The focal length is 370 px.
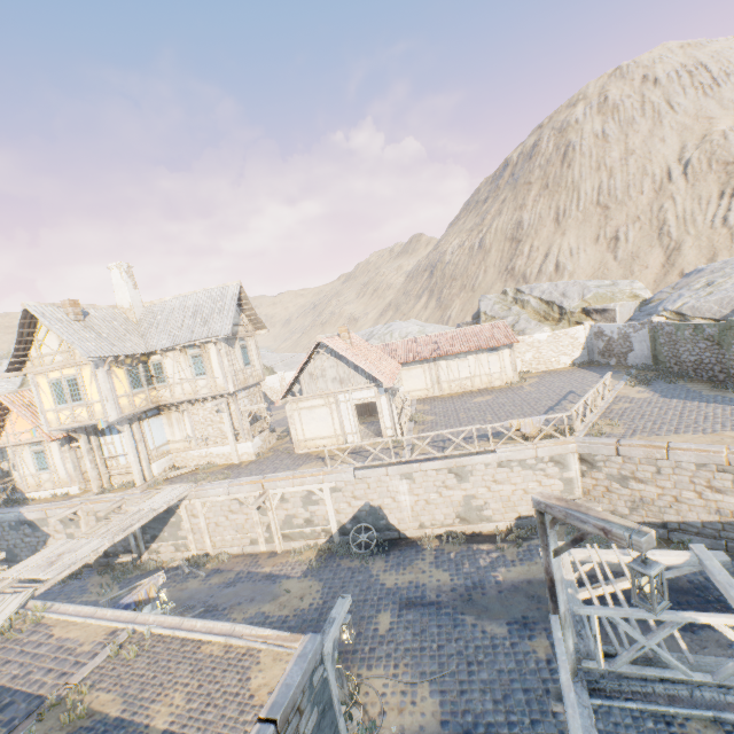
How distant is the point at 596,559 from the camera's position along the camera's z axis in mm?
8570

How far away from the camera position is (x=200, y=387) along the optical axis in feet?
65.9

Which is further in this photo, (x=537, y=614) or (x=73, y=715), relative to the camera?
(x=537, y=614)

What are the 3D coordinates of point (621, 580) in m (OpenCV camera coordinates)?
(5.94, 5.00, 8.58)

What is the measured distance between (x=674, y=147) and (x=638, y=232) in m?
19.6

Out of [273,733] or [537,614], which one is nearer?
[273,733]

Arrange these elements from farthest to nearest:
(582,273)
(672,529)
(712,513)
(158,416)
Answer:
(582,273), (158,416), (672,529), (712,513)

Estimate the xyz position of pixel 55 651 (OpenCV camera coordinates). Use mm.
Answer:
(-7198, 6589, 8484)

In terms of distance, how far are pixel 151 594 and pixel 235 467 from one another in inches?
357

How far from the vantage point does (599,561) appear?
28.1 feet

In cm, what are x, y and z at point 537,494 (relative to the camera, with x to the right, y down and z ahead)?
(254, 191, 547)

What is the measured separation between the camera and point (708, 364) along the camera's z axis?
18516mm

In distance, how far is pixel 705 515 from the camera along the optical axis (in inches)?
474

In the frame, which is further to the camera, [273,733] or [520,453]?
[520,453]

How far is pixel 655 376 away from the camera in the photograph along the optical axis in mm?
20609

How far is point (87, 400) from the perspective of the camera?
1764 cm

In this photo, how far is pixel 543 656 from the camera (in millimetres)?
9547

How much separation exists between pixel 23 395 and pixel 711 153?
76355 mm

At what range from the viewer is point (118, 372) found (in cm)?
1831

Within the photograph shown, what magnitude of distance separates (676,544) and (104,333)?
84.4 feet

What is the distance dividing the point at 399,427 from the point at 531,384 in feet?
37.8

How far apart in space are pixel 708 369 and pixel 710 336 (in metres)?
1.77

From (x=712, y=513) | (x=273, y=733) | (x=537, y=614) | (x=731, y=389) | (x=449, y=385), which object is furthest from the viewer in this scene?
(x=449, y=385)
